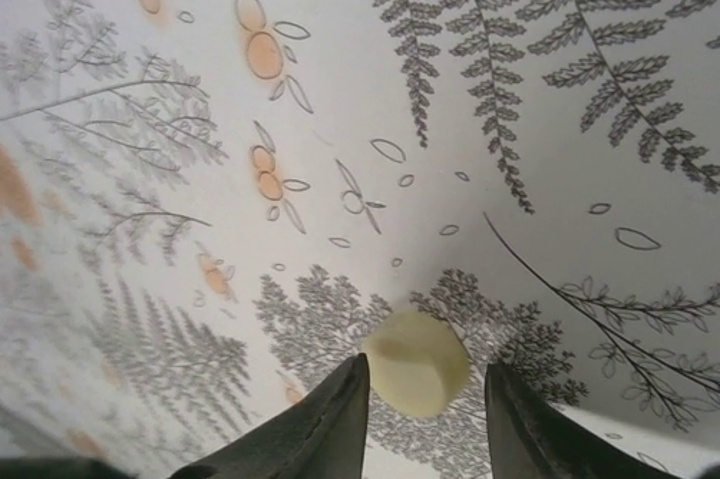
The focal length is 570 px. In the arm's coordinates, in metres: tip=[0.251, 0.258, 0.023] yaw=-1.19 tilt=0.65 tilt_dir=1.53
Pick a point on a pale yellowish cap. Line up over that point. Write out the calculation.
Pale yellowish cap: pixel (416, 354)
Spot straight below the gripper: (426, 371)
Error right in the image: about -0.002 m
Error up in the image: about 0.005 m
Image right, in the arm's axes = (cos(yaw), sin(yaw)) = (cos(-1.19), sin(-1.19)) = (0.372, -0.928)
Image up, in the arm's axes = (-sin(yaw), cos(yaw)) = (0.928, 0.372)
Move = error right * image right + error up * image up = -0.002 * (0.372, -0.928) + 0.005 * (0.928, 0.372) = (0.004, 0.004) m
New position = tip + move = (0.251, 0.258) + (0.004, 0.004) = (0.255, 0.262) m
Length of the move = sqrt(0.004^2 + 0.004^2) = 0.006 m
Already lined up (within 0.02 m)? 0.006 < 0.02, so yes
